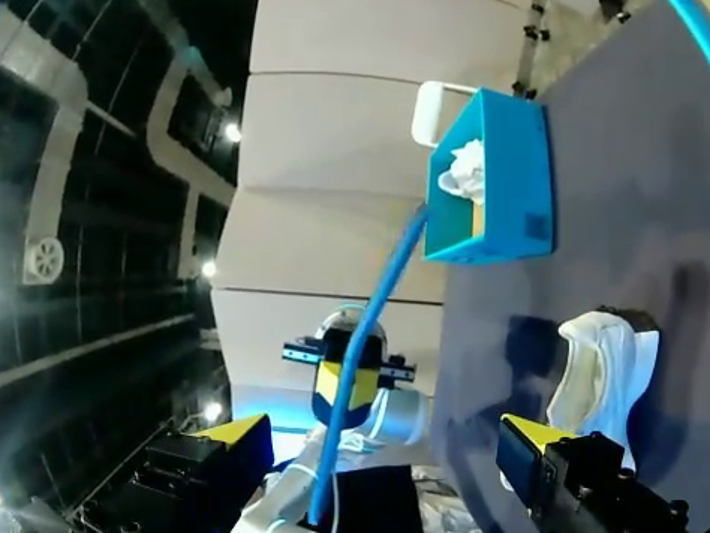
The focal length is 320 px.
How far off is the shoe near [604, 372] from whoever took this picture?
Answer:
about 228 mm
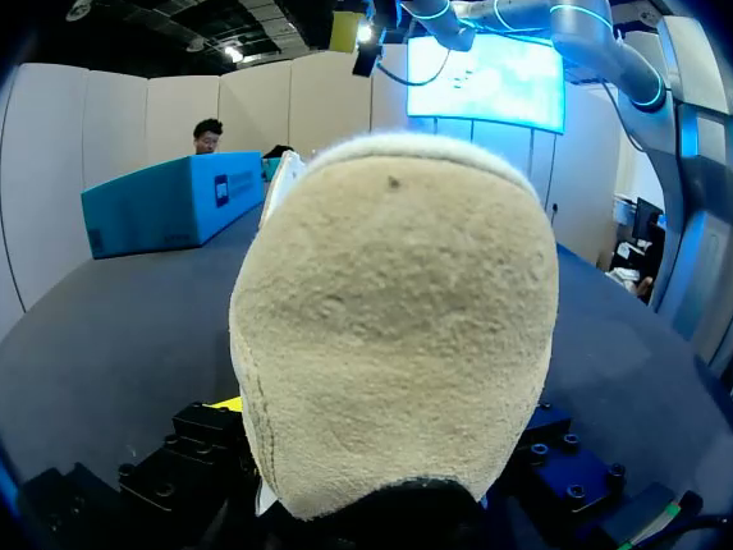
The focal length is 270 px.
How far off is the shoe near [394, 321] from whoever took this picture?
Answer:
about 46 mm
